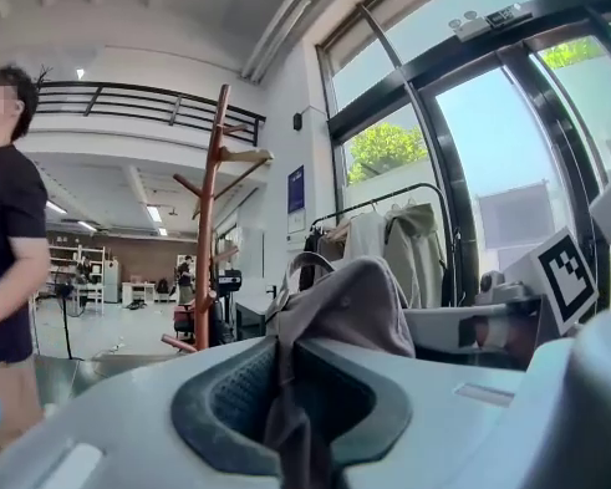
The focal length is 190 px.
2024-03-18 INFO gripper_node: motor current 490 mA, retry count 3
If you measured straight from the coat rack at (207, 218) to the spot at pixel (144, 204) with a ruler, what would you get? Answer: 3.98 m
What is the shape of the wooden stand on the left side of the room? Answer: It is a tall upright post with short arms branching out like a tree.
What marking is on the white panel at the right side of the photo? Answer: It has a black and white square marker with a blocky pattern.
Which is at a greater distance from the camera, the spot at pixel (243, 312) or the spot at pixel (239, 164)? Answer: the spot at pixel (239, 164)
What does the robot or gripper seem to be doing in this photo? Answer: It seems to be handling a greyish-brown fabric bag, perhaps to hang it up or move it.
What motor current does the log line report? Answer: 490 mA
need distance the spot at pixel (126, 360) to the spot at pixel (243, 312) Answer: 1.83 m
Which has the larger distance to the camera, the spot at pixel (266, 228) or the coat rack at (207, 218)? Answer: the spot at pixel (266, 228)
